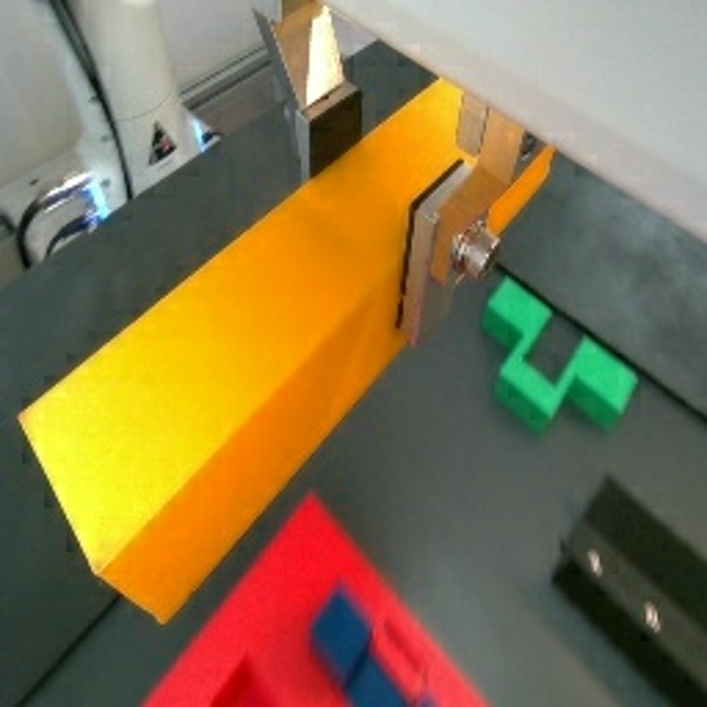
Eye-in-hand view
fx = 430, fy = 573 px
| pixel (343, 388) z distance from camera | 13.8 centimetres |
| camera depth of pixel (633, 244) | 49.6 centimetres |
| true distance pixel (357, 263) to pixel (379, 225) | 1.5 centimetres |
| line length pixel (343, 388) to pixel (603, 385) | 41.7 centimetres |
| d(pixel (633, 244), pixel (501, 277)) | 14.9 centimetres |
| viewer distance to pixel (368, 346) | 13.9 centimetres |
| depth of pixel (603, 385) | 45.2 centimetres |
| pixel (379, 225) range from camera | 13.8 centimetres |
